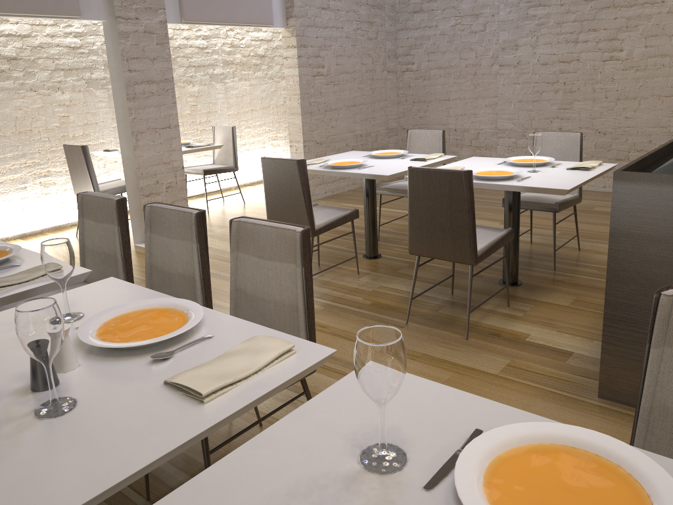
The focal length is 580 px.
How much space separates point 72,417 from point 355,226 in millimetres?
4469

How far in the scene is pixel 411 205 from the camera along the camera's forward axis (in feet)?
10.4

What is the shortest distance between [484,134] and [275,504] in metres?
6.84

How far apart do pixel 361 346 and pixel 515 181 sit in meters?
2.64

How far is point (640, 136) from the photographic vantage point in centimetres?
615

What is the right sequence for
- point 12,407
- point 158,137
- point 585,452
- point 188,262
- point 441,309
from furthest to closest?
1. point 158,137
2. point 441,309
3. point 188,262
4. point 12,407
5. point 585,452

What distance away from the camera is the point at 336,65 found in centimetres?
687

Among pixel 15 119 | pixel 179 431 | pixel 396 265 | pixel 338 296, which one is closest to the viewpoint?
pixel 179 431

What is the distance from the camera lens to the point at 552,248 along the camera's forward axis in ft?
15.1

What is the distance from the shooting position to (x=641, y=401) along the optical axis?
1315 millimetres

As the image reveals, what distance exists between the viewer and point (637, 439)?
1.33m

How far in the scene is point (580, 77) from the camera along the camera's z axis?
6.40 metres

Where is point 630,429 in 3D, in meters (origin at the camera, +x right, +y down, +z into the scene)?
(1.15, 0.79, 2.28)

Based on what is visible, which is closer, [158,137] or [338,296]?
[338,296]

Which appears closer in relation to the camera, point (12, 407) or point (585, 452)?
point (585, 452)

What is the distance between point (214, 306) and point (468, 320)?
163 centimetres

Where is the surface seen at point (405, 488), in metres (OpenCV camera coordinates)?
(0.11, 0.41, 0.91)

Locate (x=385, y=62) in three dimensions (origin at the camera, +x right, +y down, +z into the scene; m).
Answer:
(0.64, -2.16, 7.62)

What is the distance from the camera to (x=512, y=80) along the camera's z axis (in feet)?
22.6

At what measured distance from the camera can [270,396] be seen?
1260 mm

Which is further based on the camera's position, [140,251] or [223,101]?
[223,101]

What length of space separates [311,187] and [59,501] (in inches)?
233

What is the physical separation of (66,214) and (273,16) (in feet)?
9.82
